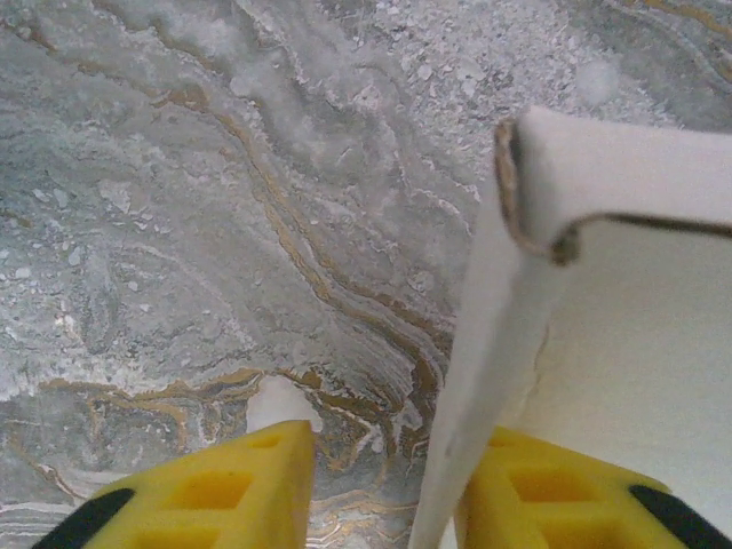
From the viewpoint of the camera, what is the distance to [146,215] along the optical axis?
0.411 feet

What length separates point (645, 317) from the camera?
0.117 meters

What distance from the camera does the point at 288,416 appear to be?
0.416 feet

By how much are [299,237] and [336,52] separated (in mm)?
52

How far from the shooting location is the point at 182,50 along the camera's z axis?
0.124 metres

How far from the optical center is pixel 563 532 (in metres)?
0.057

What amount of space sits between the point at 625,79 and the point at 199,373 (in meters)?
0.145

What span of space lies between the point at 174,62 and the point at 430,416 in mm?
122

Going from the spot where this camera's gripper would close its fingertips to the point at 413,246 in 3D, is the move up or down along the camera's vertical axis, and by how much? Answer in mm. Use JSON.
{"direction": "up", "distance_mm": 43}

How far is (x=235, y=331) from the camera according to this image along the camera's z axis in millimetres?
126

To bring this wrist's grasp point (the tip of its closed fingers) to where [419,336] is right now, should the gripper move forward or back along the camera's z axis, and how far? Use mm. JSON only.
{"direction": "forward", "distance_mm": 33}

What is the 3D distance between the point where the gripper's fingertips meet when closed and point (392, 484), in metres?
0.042

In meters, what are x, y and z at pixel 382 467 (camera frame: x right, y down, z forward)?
(0.003, 0.054, 0.127)

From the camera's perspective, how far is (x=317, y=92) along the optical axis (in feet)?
0.406

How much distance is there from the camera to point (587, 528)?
57mm

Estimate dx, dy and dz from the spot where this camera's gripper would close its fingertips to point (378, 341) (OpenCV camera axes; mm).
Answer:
(0, -17, 33)

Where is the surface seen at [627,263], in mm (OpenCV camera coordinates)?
(65, -3, 114)

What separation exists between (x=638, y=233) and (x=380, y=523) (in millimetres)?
105

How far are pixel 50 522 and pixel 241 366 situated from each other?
0.237 ft

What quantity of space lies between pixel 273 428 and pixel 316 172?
0.230 ft

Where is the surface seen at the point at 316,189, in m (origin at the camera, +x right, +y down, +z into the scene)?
(-0.015, -0.024, 0.125)

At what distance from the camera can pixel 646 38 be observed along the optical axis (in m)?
0.123
